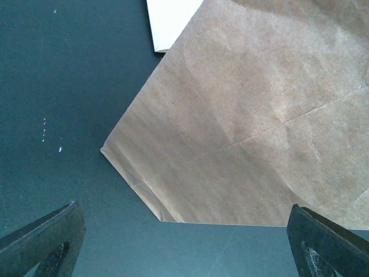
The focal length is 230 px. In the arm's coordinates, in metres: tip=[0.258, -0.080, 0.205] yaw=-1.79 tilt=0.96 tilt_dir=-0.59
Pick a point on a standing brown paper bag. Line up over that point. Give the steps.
Standing brown paper bag: pixel (259, 115)
Going straight down, the gripper lands at: (107, 232)
Gap right in the picture ≈ 0.023 m
Gap up in the picture ≈ 0.043 m
Picture right, in the arm's axes = (cos(yaw), sin(yaw)) = (cos(-1.79), sin(-1.79)) = (-0.217, -0.976)
Picture up, in the arm's axes = (-sin(yaw), cos(yaw)) = (0.976, -0.217)
Move = gap right · picture right + gap up · picture up = 0.023 · (-0.217, -0.976) + 0.043 · (0.976, -0.217) = (0.037, -0.032) m
Goal = tip + move = (0.258, -0.080) + (0.037, -0.032) = (0.295, -0.112) m
Length of the move = √(0.037² + (-0.032)²) = 0.049 m
Already lined up (within 0.02 m)? 0.049 ≥ 0.02, so no
